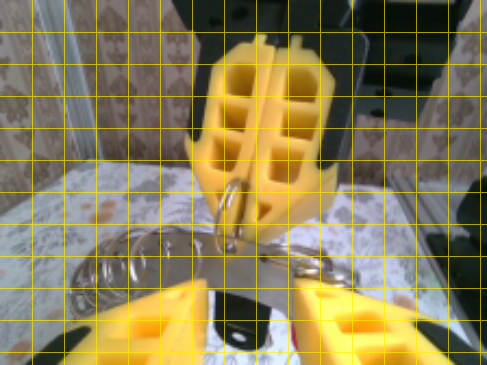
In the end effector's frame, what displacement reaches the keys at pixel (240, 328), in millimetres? left 4 mm, down 20 mm, forward 2 mm
